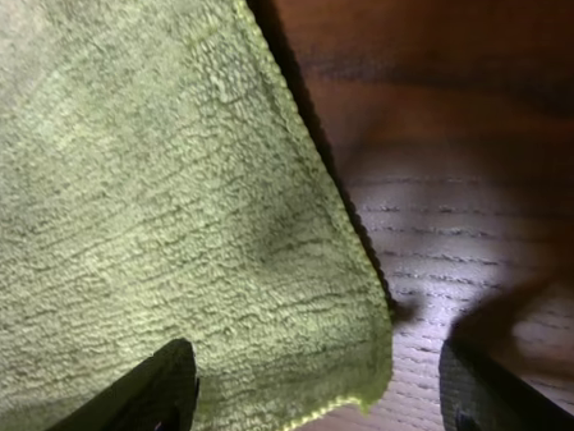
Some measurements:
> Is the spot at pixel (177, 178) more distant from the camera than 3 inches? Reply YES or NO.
YES
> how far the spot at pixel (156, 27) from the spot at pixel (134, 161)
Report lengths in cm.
Roughly 3.6 centimetres
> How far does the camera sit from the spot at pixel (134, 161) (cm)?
Roughly 11.7 centimetres
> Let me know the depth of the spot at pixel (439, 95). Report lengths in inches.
Roughly 3.0 inches
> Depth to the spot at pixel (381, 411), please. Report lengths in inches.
Roughly 4.4 inches
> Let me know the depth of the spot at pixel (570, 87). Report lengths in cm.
Roughly 6.4 centimetres
